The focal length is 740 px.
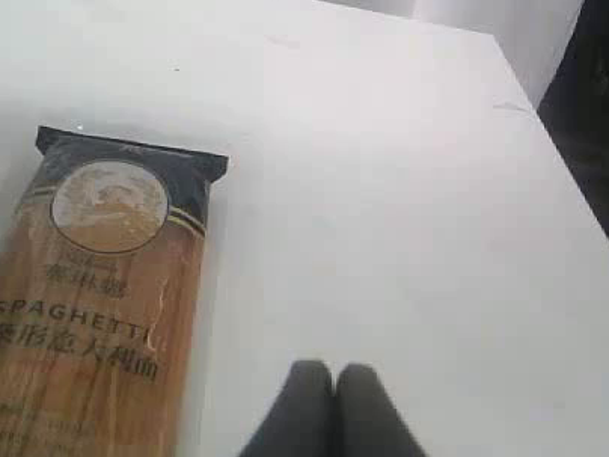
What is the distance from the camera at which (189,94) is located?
20.71 inches

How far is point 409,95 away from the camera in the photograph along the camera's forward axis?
0.591 metres

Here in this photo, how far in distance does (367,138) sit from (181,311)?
0.770 feet

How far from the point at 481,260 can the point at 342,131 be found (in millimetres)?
150

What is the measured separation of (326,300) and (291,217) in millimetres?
70

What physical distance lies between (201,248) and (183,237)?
1.2 centimetres

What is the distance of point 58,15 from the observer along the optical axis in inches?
23.40

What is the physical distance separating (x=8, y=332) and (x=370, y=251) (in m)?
0.195

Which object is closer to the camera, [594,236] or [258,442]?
[258,442]

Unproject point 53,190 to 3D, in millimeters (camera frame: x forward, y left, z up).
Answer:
(362, 120, 18)

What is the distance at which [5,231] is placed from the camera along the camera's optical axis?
370 millimetres

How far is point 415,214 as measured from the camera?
1.478 ft

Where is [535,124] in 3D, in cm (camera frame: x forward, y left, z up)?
(58.7, -18.5, 8.3)

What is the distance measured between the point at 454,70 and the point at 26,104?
359mm

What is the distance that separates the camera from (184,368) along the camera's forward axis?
0.312 m

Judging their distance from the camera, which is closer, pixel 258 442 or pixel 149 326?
pixel 258 442

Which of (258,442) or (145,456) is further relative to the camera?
(145,456)

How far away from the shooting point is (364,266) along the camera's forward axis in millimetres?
401

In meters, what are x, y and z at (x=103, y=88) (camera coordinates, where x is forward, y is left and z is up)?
(0.512, 0.137, 0.096)

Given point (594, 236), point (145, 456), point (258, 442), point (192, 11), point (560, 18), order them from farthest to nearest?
1. point (560, 18)
2. point (192, 11)
3. point (594, 236)
4. point (145, 456)
5. point (258, 442)

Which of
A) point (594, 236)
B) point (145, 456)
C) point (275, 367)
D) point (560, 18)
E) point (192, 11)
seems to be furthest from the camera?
point (560, 18)

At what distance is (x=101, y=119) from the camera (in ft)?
1.564

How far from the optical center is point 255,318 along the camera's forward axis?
1.165 ft
